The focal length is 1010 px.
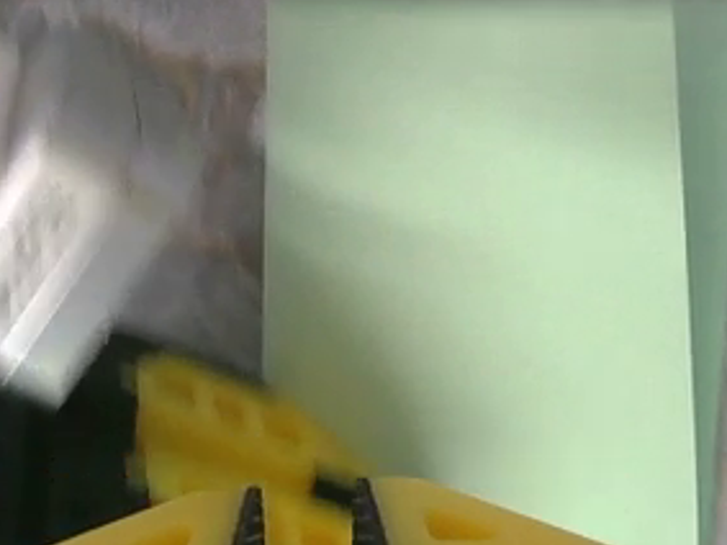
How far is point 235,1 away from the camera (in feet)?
0.735

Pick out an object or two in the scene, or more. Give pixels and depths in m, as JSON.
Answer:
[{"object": "paper", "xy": [489, 278], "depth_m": 0.202}]

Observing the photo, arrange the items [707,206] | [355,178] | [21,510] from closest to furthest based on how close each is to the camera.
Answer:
[21,510]
[707,206]
[355,178]

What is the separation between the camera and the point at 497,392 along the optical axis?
20.4 cm

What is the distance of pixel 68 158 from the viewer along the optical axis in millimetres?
126

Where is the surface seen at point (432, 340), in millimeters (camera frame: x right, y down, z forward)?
(14, 13, 209)

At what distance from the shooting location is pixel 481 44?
0.196m

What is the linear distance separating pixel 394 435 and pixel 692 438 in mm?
60

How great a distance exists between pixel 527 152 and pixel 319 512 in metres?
0.078

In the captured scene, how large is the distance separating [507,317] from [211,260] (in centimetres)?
7.3

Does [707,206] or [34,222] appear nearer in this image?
[34,222]

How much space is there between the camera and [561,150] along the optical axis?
0.627ft

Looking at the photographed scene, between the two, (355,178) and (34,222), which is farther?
(355,178)

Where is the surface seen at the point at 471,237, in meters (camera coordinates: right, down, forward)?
(0.021, -0.007, 0.202)

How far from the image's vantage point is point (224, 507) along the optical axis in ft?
0.279

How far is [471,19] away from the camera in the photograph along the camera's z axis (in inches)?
7.74

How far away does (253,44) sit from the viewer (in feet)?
0.732

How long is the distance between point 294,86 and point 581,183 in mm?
67
